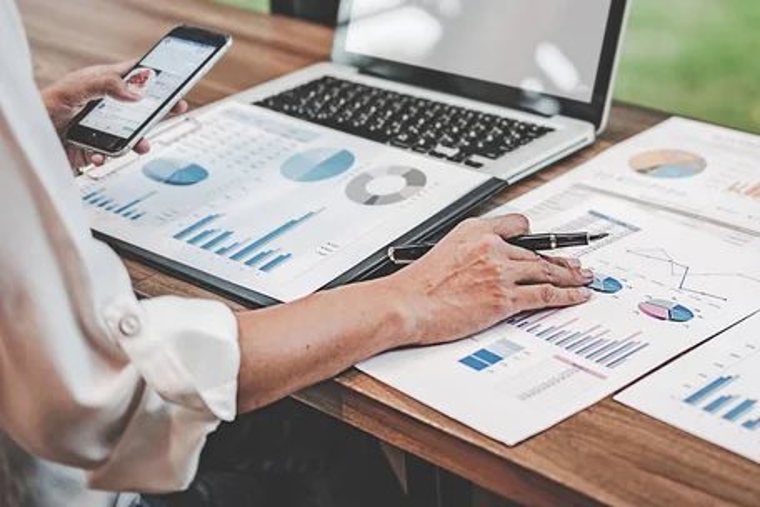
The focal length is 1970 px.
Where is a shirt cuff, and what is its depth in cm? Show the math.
Position in the image: (182, 351)
Endpoints: (114, 302), (235, 392)
Size in pixels = √((235 − 114)² + (392 − 302)²) = 151 px
Actual size ≈ 8.3 cm
Distance = focal length × actual size / size in pixels = 1970 × 8.3 / 151 = 108.3 cm
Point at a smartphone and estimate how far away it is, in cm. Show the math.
Position in the image: (154, 87)
Endpoints: (85, 147), (220, 32)
Size in pixels = √((220 − 85)² + (147 − 32)²) = 177 px
Actual size ≈ 12.4 cm
Distance = focal length × actual size / size in pixels = 1970 × 12.4 / 177 = 138.0 cm
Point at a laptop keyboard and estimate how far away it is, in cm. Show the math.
Position in the image: (407, 120)
Endpoints: (260, 100), (550, 130)
Size in pixels = √((550 − 260)² + (130 − 100)²) = 292 px
Actual size ≈ 21.3 cm
Distance = focal length × actual size / size in pixels = 1970 × 21.3 / 292 = 143.7 cm
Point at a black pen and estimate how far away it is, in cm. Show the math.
Position in the image: (517, 240)
Endpoints: (389, 254), (607, 235)
Size in pixels = √((607 − 389)² + (254 − 235)²) = 219 px
Actual size ≈ 13.8 cm
Distance = focal length × actual size / size in pixels = 1970 × 13.8 / 219 = 124.1 cm
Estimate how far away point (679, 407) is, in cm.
111.2
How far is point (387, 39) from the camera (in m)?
1.53
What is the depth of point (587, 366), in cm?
114.7
